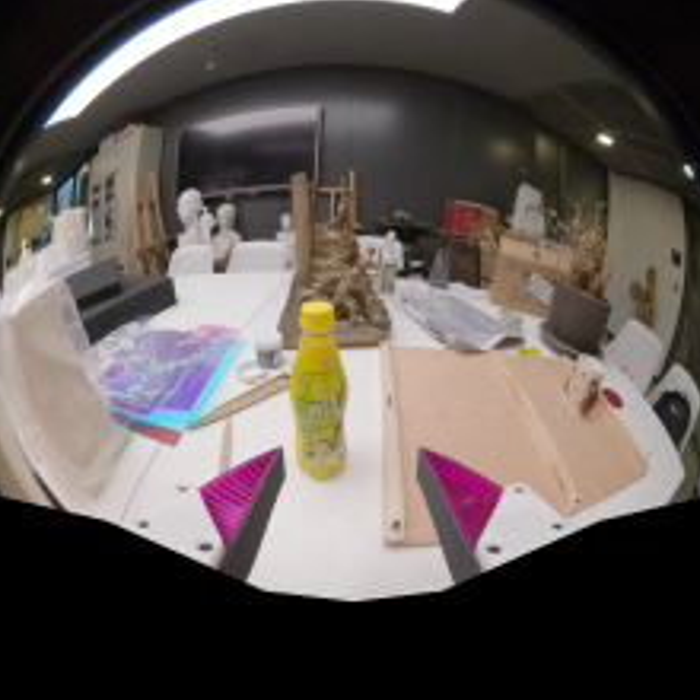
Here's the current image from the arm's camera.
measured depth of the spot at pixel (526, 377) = 0.55 meters
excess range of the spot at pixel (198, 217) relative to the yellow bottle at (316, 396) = 1.80 meters
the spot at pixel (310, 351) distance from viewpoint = 0.25 meters
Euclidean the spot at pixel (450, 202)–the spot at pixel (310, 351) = 2.34 meters
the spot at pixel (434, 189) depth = 2.22 meters
